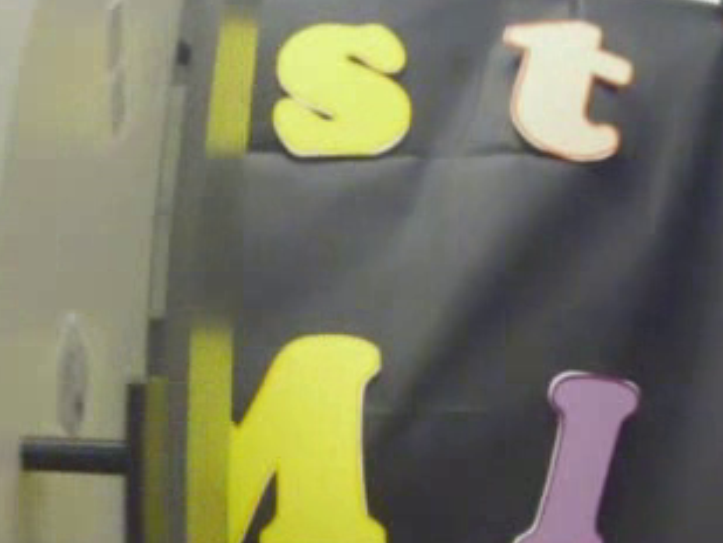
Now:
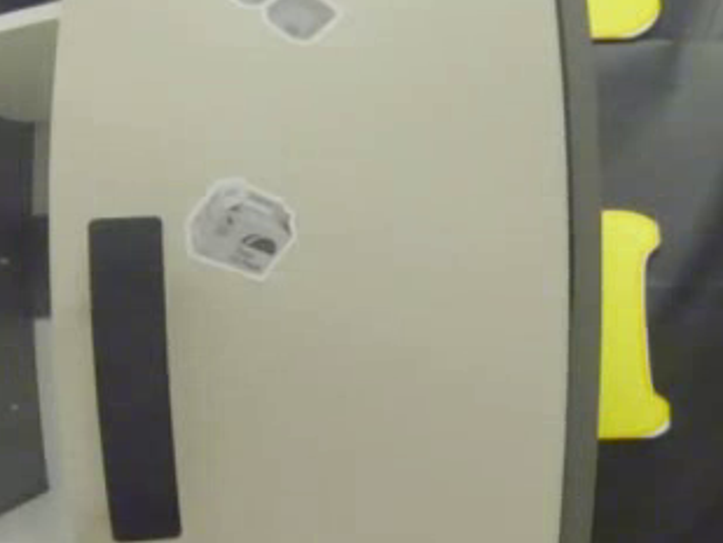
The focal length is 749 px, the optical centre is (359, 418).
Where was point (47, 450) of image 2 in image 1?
out of view
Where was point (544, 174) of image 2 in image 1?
[128, 320]
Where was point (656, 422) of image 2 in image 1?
out of view
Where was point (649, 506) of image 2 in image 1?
out of view
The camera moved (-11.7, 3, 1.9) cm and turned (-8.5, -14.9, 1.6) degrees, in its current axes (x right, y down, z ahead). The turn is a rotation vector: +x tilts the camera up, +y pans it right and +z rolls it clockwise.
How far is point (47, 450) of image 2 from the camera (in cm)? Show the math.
Match in image 1: out of view, so can't triangulate
Depth by eye ≈ 75.4 cm
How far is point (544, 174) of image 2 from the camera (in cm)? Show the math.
Match in image 1: (128, 320)
Lens distortion: too large to triangulate
Depth by eye ≈ 35.6 cm
